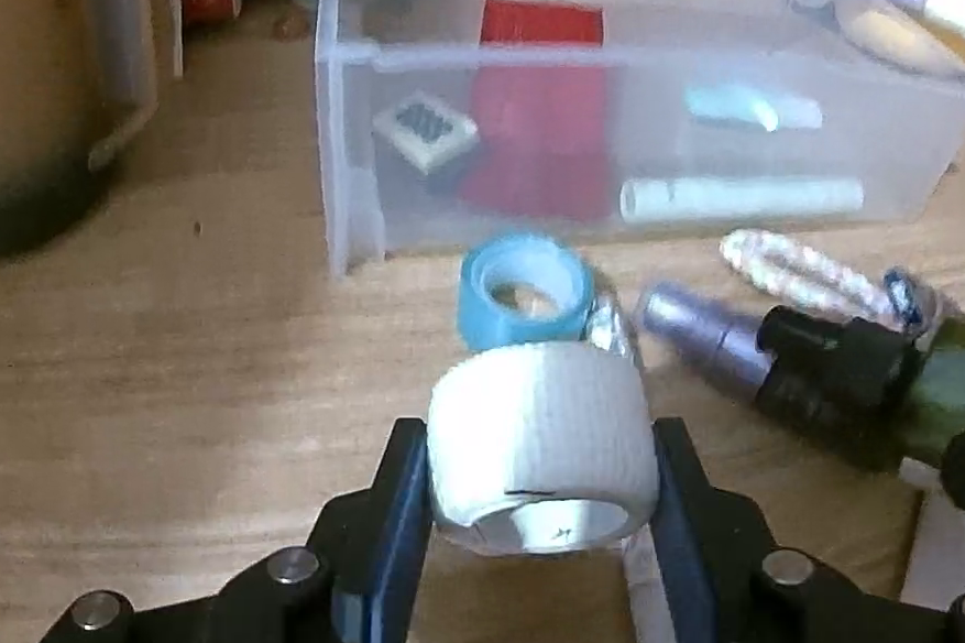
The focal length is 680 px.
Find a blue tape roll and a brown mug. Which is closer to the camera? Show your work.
Blue tape roll: at (521, 259), depth ≈ 20.5 cm
Brown mug: at (1, 134), depth ≈ 15.7 cm
Depths: 15.7 < 20.5
Answer: brown mug
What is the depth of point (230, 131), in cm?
25.3
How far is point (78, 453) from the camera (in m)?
0.146
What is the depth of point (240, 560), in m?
0.138
